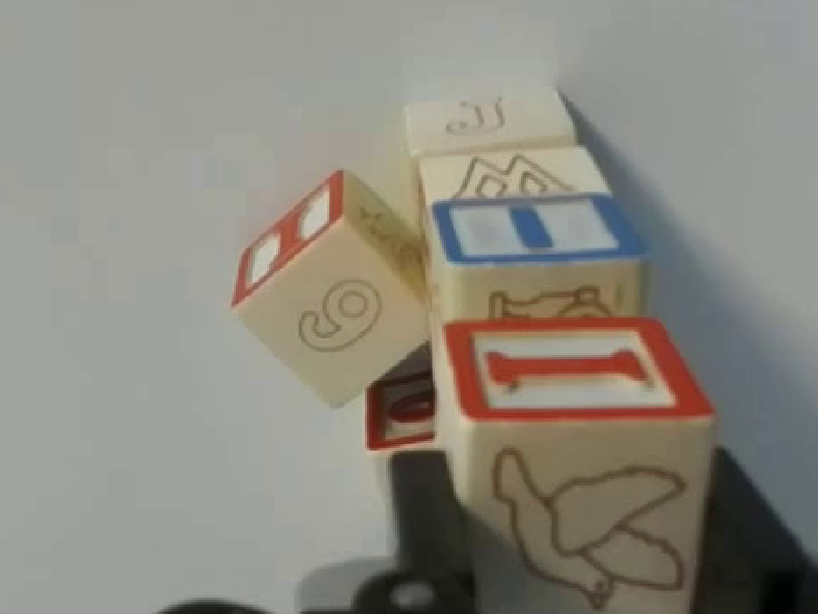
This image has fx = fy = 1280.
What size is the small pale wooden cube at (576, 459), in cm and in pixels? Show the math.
Physical size ≈ 3.8 cm
Opposite edges: (574, 317), (578, 599)
Apparent size = √((578 − 574)² + (599 − 317)²) = 282 px
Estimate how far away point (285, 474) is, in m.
0.297
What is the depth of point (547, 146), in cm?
22.6
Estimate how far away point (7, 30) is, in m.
0.248
